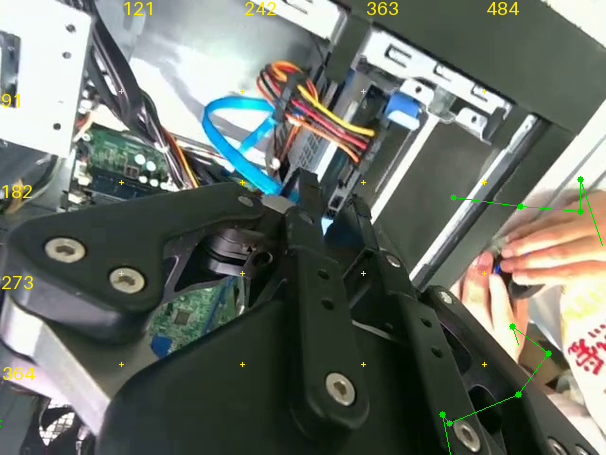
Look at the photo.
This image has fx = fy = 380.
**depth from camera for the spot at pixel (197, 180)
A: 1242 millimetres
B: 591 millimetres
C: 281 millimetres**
C

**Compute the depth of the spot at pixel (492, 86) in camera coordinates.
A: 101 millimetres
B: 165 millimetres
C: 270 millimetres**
B

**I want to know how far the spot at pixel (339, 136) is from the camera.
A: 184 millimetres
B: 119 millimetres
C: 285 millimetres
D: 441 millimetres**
A

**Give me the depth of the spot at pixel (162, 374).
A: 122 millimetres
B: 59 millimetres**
B

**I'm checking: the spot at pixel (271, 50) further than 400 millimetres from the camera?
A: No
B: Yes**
A

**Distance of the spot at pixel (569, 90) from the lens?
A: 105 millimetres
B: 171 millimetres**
B

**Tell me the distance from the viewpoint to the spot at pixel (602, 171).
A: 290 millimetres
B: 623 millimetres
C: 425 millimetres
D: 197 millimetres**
C

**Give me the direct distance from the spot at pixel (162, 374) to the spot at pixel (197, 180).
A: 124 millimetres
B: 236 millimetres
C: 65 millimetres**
B

